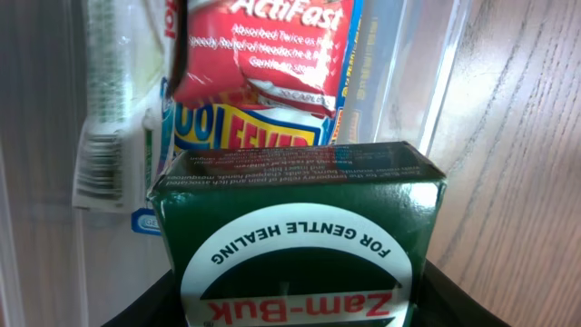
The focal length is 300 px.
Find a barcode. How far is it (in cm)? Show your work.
Pixel: (100, 167)
Edge pixels: (98, 198), (100, 134)
Size in pixels = √((100 − 98)² + (198 − 134)²) = 64 px
Real size ≈ 2.4 cm
Depth = focal length × real size / size in pixels = 300 × 2.4 / 64 = 11.2 cm
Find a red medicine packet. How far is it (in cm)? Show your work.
Pixel: (267, 44)
Edge pixels: (188, 43), (342, 58)
Size in pixels = √((342 − 188)² + (58 − 43)²) = 155 px
Real size ≈ 5.8 cm
Depth = focal length × real size / size in pixels = 300 × 5.8 / 155 = 11.2 cm
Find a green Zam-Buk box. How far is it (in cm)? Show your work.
Pixel: (297, 225)
Edge pixels: (163, 234), (430, 234)
Size in pixels = 430 − 163 = 267 px
Real size ≈ 5.9 cm
Depth = focal length × real size / size in pixels = 300 × 5.9 / 267 = 6.6 cm
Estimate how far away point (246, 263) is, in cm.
6.6
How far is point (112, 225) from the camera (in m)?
0.20
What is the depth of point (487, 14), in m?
0.17
